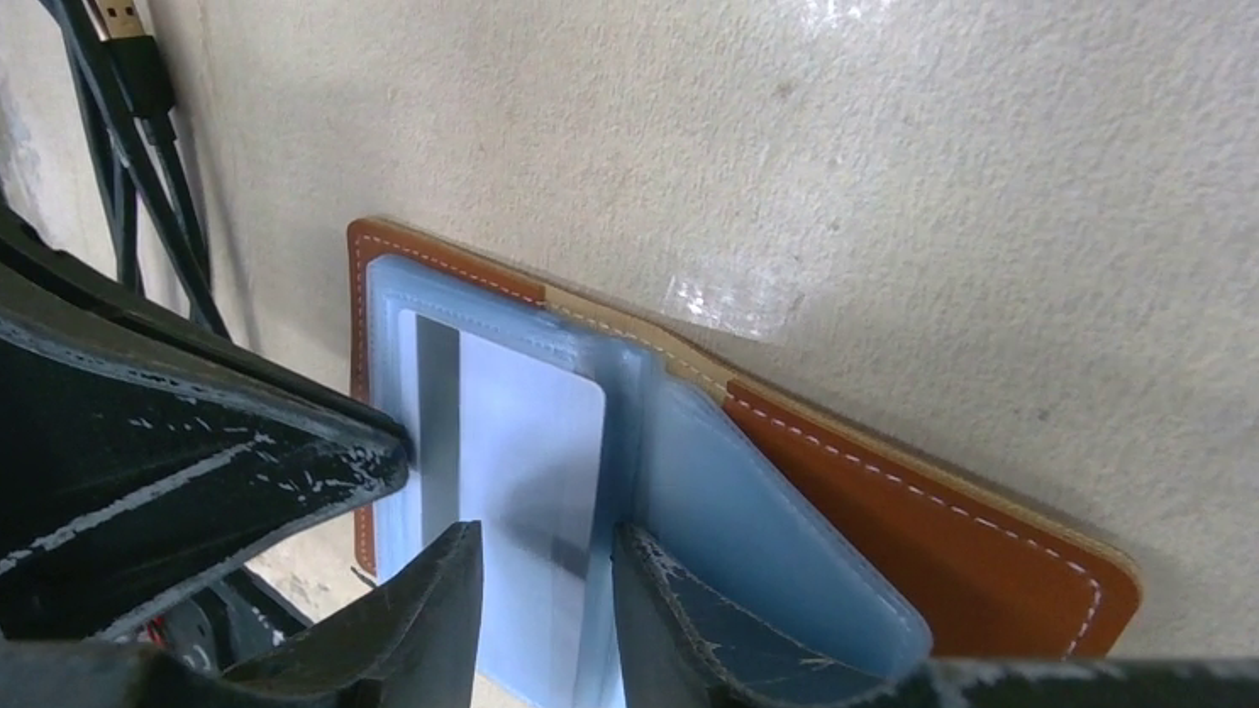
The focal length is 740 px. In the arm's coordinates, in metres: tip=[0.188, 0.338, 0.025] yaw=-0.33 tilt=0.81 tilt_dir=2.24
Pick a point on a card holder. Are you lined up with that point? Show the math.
Card holder: pixel (573, 442)
Where the gripper would land if lowered vertically: (554, 539)
Error right in the picture ~ 0.004 m
Error up in the picture ~ 0.022 m
Picture right, in the arm's axes = (cos(yaw), sin(yaw)) = (cos(-0.33), sin(-0.33)) = (0.946, -0.324)
Picture up, in the arm's axes = (-sin(yaw), cos(yaw)) = (0.324, 0.946)
Move = error right * picture right + error up * picture up = 0.004 * (0.946, -0.324) + 0.022 * (0.324, 0.946) = (0.011, 0.020) m
New position = tip + move = (0.188, 0.338) + (0.011, 0.020) = (0.199, 0.358) m
Distance to move = sqrt(0.011**2 + 0.020**2) = 0.023 m
Lined up (within 0.02 m)? 0.023 >= 0.02, so no
